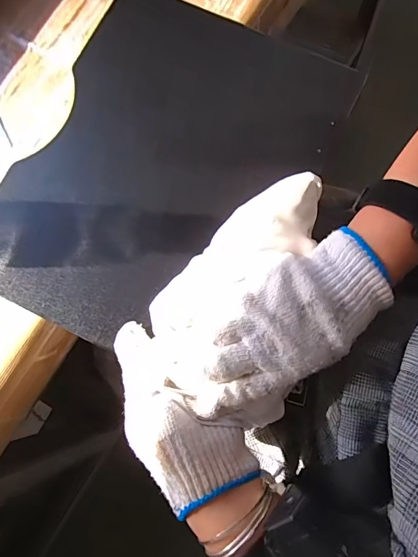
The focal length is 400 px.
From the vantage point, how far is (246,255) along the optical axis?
0.958 ft

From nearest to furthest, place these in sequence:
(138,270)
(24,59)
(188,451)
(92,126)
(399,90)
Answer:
(188,451)
(138,270)
(92,126)
(24,59)
(399,90)

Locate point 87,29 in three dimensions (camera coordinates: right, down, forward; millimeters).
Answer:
(-110, -228, 392)

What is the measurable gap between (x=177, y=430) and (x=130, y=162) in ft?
0.708

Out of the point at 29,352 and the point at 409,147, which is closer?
the point at 409,147

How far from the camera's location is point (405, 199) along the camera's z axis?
0.835 feet

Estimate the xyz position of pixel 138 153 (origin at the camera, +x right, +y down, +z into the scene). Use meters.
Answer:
(-0.057, -0.102, 0.342)

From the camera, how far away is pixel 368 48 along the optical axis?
1.101 meters

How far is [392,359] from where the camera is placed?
277 mm

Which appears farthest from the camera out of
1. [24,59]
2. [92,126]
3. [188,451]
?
[24,59]

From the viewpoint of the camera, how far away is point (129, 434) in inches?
10.57

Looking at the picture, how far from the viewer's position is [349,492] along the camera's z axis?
270 mm

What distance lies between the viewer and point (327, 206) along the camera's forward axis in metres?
0.394

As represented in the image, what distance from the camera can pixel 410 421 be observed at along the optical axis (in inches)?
7.85

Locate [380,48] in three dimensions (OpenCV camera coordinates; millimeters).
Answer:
(470, -620, 1095)

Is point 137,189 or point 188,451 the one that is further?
point 137,189

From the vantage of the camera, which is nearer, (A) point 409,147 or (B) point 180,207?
(A) point 409,147

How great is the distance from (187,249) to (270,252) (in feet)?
0.219

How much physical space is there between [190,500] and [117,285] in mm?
164

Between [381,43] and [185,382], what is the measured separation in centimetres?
117.5

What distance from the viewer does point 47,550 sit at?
1063mm

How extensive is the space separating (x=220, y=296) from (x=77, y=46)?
0.280 m

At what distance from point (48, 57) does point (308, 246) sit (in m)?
0.298
